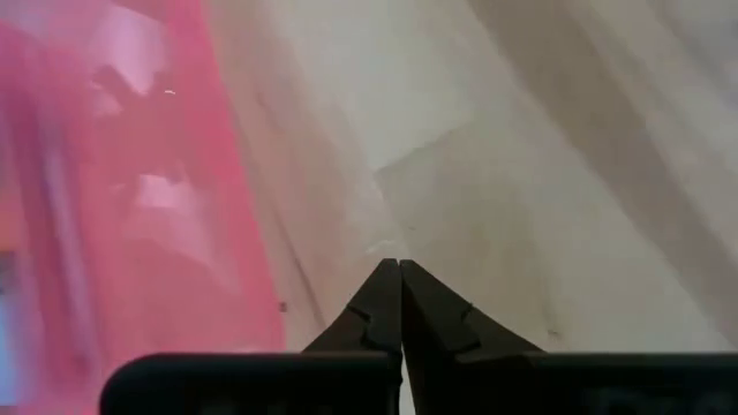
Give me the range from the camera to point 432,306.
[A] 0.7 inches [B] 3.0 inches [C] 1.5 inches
B

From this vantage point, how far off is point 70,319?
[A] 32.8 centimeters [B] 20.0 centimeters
B

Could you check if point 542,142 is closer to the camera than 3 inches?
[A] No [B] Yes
A

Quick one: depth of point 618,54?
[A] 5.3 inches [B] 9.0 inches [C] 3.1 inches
A

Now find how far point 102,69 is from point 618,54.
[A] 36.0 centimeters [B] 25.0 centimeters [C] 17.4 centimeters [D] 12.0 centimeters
B

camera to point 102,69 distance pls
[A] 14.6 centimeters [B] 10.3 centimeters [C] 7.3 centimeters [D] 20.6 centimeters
D

